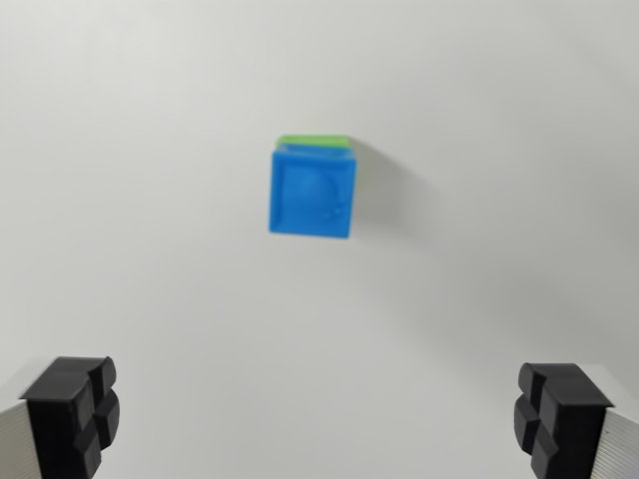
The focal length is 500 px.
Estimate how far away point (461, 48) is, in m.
0.40
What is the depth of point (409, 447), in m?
0.50
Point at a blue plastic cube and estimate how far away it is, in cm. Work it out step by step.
Position in the image: (314, 177)
Edges: (271, 187), (353, 193)
Size in the image = sqrt((353 - 271)^2 + (193 - 187)^2) = 82 px
Physical size ≈ 5.3 cm
Depth = focal length * physical size / size in the image = 500 * 5.3 / 82 = 32.3 cm
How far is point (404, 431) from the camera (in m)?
0.49
